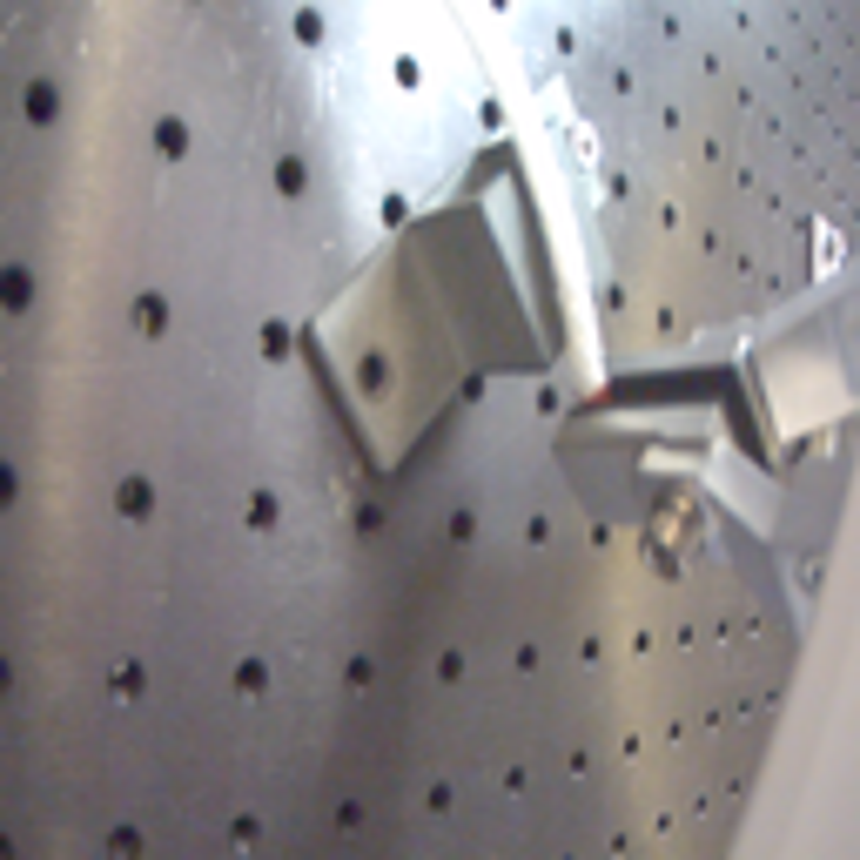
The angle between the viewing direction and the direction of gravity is 36 deg.
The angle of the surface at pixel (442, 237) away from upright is 1 deg.
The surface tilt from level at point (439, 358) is 1 deg.
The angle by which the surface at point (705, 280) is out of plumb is 90 deg.
